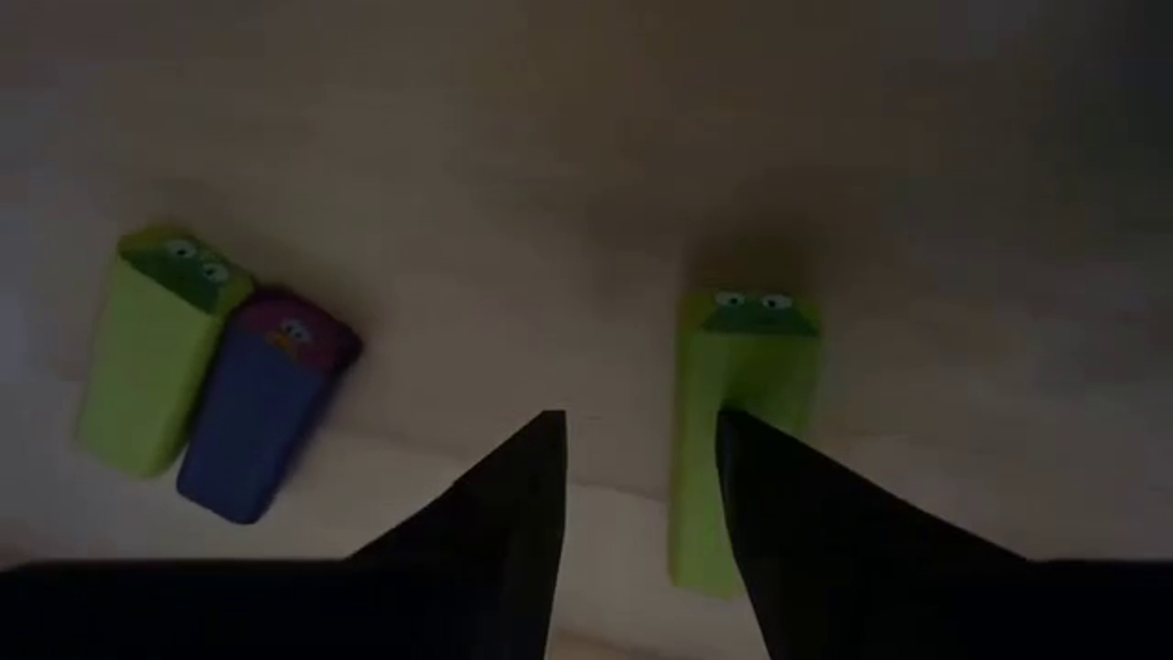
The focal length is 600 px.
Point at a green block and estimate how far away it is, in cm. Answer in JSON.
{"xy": [176, 286], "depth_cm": 11.8}
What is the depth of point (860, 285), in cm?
10.2
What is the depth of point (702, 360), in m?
0.105
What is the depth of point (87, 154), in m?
0.120
